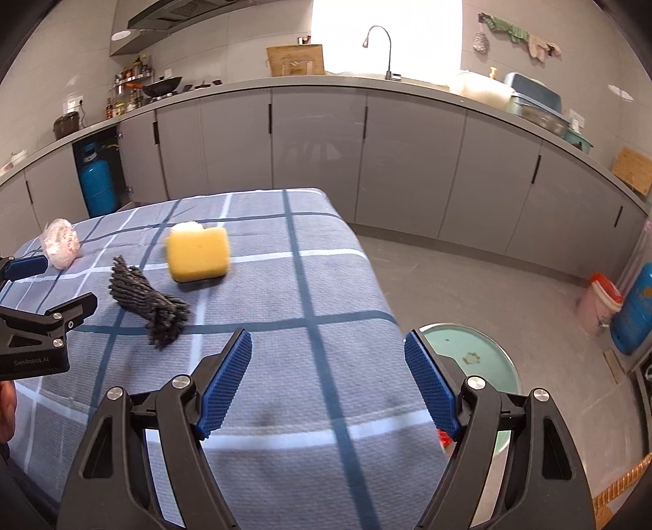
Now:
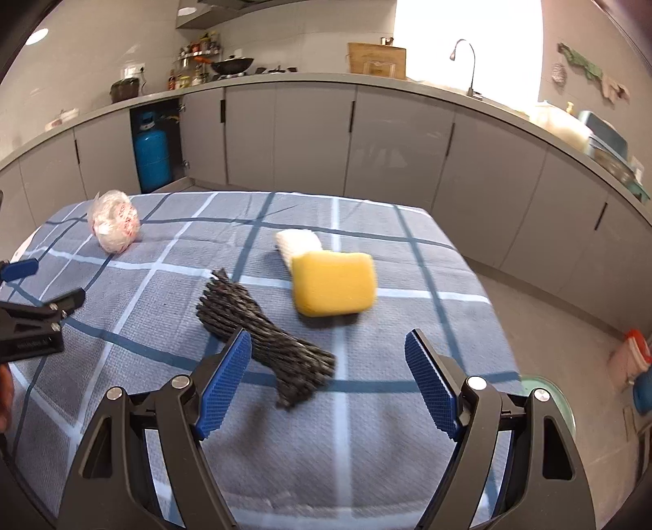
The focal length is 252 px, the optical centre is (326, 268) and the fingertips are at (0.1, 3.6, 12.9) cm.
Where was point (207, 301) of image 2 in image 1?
[113, 280]
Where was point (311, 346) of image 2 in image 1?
[174, 299]
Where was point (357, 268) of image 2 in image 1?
[212, 239]
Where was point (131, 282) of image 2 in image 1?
[74, 285]
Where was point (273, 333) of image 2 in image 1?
[148, 292]
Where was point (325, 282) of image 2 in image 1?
[184, 253]
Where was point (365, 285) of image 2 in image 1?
[218, 250]
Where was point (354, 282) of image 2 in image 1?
[209, 249]
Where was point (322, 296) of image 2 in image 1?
[182, 263]
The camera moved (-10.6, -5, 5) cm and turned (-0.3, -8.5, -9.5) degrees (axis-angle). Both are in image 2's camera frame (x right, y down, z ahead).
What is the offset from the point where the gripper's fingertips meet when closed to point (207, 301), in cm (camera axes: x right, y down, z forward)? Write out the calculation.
In image 1: (113, 280)
Lens distortion: too large to triangulate
Depth ≈ 18.4 cm
Right of the camera ≈ -9.5 cm
Down from the camera ≈ 2.6 cm
Offset = (right, down, depth) − fingertips = (-9.5, 2.6, 18.4) − (0.1, 3.6, 12.9) = (-9.6, -1.0, 5.5) cm
Would the fingertips close on that exact spot? no
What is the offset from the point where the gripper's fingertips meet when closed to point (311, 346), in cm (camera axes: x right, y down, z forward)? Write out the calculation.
In image 1: (174, 299)
Lens distortion: too large to triangulate
Depth ≈ 16.7 cm
Right of the camera ≈ -1.0 cm
Down from the camera ≈ 5.4 cm
Offset = (right, down, depth) − fingertips = (-1.0, 5.4, 16.7) − (0.1, 3.6, 12.9) = (-1.1, 1.8, 3.8) cm
Would the fingertips close on that exact spot? no
